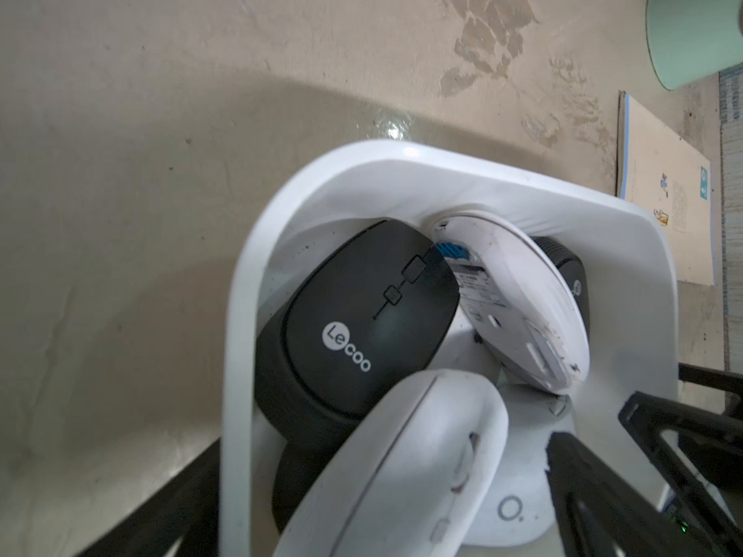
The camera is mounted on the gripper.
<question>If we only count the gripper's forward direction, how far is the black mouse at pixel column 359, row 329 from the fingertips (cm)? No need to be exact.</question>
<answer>Still 3cm.</answer>
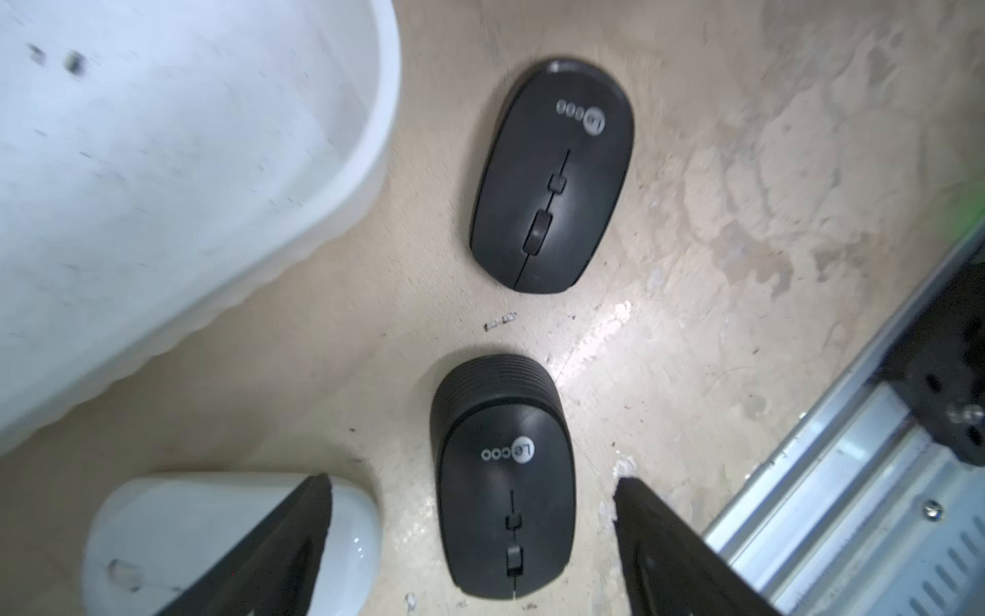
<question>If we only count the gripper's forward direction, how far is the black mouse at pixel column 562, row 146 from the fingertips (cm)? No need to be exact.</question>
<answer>Still 7cm.</answer>
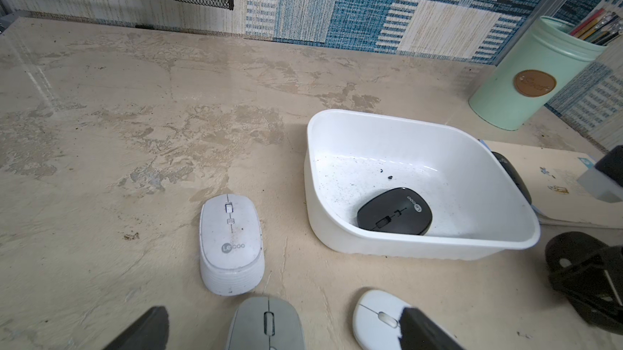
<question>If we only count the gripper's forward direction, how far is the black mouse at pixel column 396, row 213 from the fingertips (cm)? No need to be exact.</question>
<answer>Still 15cm.</answer>
